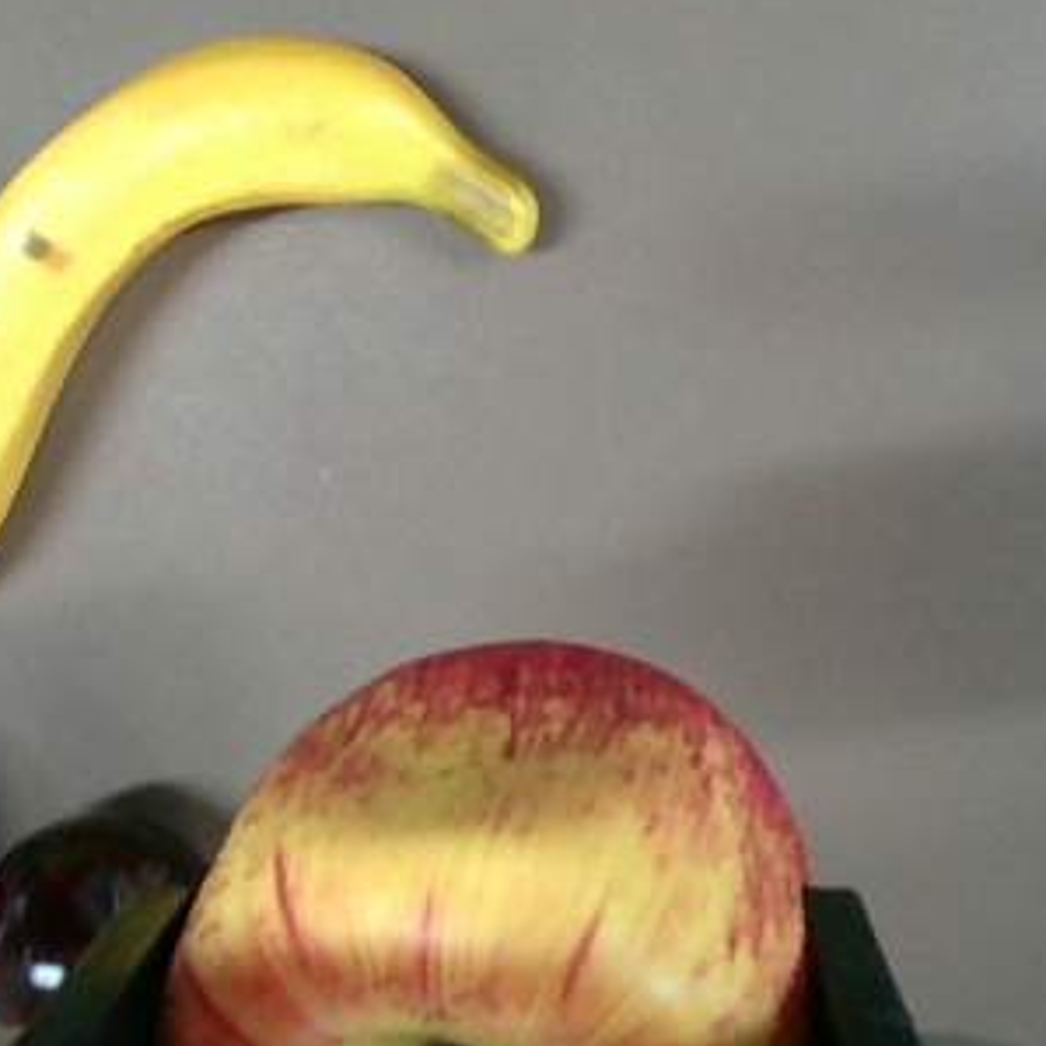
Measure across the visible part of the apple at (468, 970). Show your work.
Physical span ≈ 6.1 cm
Opposite edges: (173, 970), (802, 970)
Span in pixels = 802 - 173 = 629 px
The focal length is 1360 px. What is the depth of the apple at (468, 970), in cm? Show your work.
Distance from the camera = focal length * physical span / span in pixels = 1360 * 6.1 / 629 = 13.2 cm
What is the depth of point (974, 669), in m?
0.343
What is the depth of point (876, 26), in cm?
32.1
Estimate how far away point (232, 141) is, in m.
0.298
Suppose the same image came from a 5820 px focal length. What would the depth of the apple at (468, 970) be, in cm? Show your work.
Distance from the camera = focal length * physical span / span in pixels = 5820 * 6.1 / 629 = 56.4 cm
